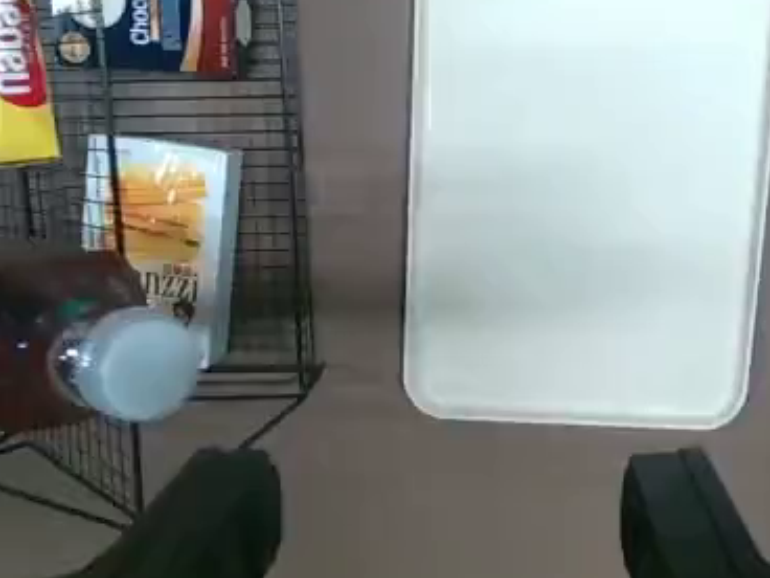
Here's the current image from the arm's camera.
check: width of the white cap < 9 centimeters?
yep
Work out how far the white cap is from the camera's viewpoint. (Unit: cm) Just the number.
27.4
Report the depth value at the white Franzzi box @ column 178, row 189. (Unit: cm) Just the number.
55.8
